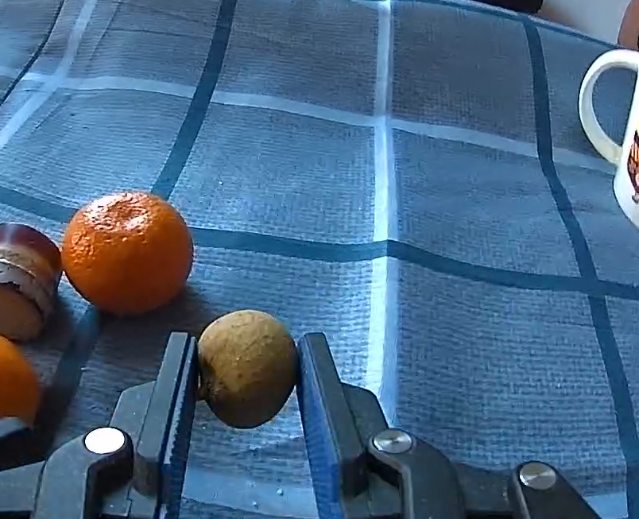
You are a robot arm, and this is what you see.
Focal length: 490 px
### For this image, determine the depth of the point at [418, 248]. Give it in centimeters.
about 20 cm

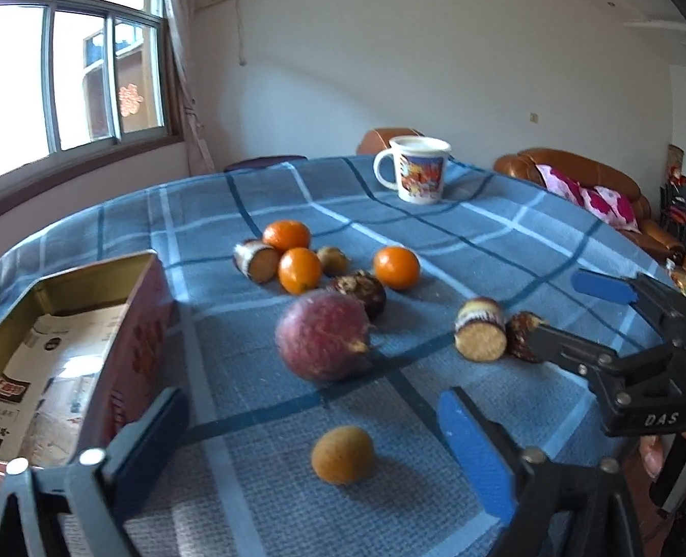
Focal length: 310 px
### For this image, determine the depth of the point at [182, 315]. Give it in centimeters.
about 22 cm

